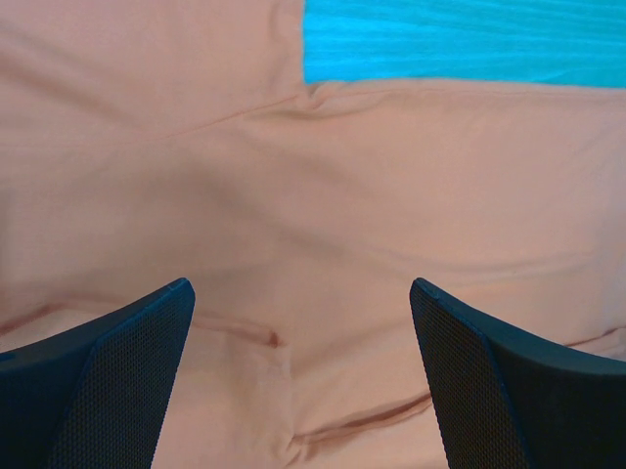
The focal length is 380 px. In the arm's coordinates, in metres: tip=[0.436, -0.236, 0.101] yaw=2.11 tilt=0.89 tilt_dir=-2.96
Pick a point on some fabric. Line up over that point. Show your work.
Fabric: pixel (323, 195)
Going straight down, the gripper lands at: (248, 264)
Error right in the image: about 0.047 m
Error up in the image: about 0.040 m
Image right, in the arm's axes = (cos(yaw), sin(yaw)) = (cos(2.11), sin(2.11)) = (-0.513, 0.858)
Image up, in the arm's axes = (-sin(yaw), cos(yaw)) = (-0.858, -0.513)
Move = error right * image right + error up * image up = 0.047 * (-0.513, 0.858) + 0.040 * (-0.858, -0.513) = (-0.058, 0.020) m
New position = tip + move = (0.436, -0.236) + (-0.058, 0.020) = (0.378, -0.216) m
Distance to move = sqrt((-0.058)^2 + 0.020^2) = 0.061 m
Already lined up (within 0.02 m)? 0.061 >= 0.02, so no
